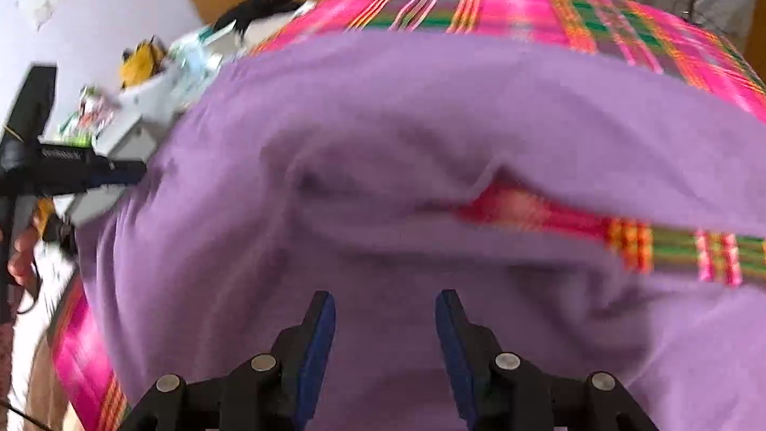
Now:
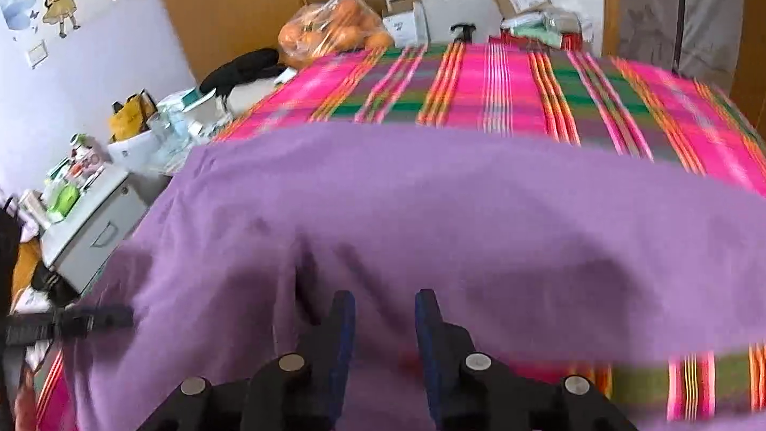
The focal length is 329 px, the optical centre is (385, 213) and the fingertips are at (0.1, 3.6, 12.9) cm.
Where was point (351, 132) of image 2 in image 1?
[387, 37]
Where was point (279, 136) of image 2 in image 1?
[315, 43]
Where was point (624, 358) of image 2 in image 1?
[653, 218]
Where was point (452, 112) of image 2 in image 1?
[479, 27]
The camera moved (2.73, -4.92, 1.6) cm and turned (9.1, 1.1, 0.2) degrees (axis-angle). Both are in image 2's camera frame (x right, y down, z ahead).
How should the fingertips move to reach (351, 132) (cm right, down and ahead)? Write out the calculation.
Same point in image 1: (387, 37)
Lens distortion: too large to triangulate
Depth by eye ~ 29.8 cm
Right of the camera ~ -3.2 cm
Down from the camera ~ -7.5 cm
From the fingertips = (right, down, depth) - fingertips = (-3.2, -7.5, 29.8) - (0.1, 3.6, 12.9) = (-3.3, -11.1, 16.9) cm
Between the fingers? no
